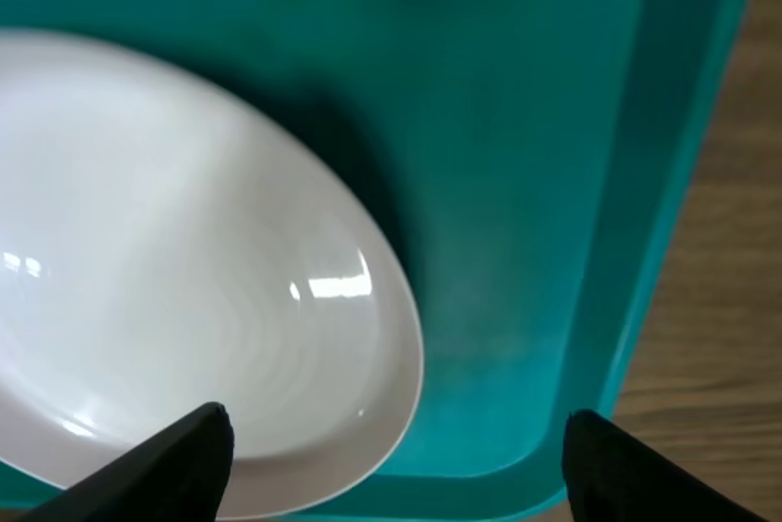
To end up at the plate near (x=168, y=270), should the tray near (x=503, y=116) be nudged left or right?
Left
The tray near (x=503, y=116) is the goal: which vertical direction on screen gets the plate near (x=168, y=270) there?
Up
